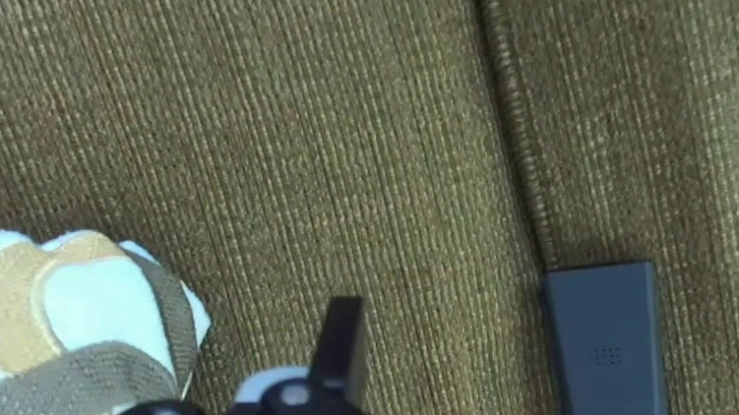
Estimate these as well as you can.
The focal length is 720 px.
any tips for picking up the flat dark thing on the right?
grip it gently by its long sides
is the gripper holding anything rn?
nothing that I can see
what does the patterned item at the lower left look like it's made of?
It looks like soft fabric, with white, tan and grey-brown patches.
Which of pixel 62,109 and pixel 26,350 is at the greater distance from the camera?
pixel 62,109
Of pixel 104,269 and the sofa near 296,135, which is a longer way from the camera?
sofa near 296,135
